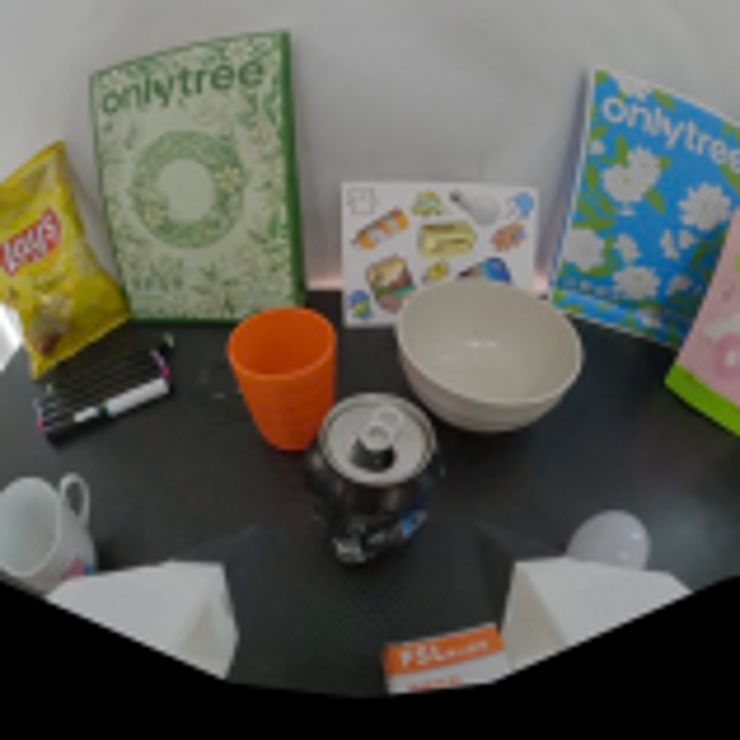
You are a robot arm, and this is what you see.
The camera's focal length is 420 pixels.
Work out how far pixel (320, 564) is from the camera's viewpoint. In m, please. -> 0.248 m from the camera.
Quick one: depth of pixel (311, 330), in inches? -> The camera is 11.6 in from pixel (311, 330).
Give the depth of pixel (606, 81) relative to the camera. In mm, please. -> Looks like 254 mm.
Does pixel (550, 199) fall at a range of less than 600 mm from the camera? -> yes
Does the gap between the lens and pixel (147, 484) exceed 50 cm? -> no
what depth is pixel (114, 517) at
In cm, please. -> Roughly 25.5 cm.
